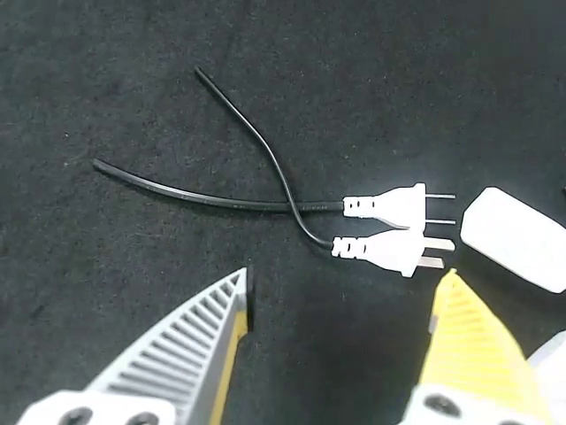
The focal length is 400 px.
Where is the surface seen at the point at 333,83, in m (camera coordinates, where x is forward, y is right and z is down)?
(0.227, 0.034, -0.070)

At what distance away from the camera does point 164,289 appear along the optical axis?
0.182m

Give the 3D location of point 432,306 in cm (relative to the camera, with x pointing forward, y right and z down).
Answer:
(18.7, 7.4, 4.6)

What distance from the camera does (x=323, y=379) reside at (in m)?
0.174

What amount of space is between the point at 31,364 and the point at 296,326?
0.113 m

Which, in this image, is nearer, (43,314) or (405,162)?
(43,314)

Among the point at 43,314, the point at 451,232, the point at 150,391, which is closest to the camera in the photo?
the point at 150,391

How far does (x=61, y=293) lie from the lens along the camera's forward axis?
0.179m

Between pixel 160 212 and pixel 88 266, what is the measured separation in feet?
0.130

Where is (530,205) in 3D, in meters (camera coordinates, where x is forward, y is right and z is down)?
(0.209, 0.133, -0.001)

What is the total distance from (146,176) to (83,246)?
4.4 cm

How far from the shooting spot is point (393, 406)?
0.172 m

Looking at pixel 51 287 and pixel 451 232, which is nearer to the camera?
pixel 51 287

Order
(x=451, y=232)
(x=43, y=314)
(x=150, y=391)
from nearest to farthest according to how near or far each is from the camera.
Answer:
(x=150, y=391) → (x=43, y=314) → (x=451, y=232)

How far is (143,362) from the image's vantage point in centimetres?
8.5

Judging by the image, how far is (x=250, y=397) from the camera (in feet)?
0.556

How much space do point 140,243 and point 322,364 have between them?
0.099 m

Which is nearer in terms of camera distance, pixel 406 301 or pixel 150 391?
pixel 150 391

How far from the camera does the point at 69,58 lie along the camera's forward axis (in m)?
0.221

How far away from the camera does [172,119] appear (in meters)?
0.212

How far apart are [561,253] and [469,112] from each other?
0.089 metres

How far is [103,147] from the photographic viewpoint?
20.5cm

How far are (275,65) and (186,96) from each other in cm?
5.3
